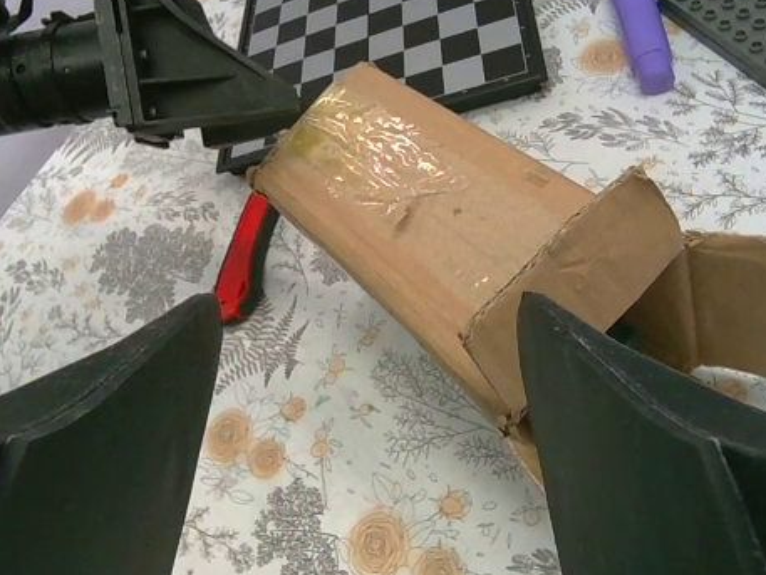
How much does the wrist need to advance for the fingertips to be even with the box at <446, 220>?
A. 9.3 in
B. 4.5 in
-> B
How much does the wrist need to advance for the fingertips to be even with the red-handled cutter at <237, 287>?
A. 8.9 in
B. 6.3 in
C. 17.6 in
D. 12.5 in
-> A
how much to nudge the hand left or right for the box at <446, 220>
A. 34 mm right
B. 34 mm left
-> A
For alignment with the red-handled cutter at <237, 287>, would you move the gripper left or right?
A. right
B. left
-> B
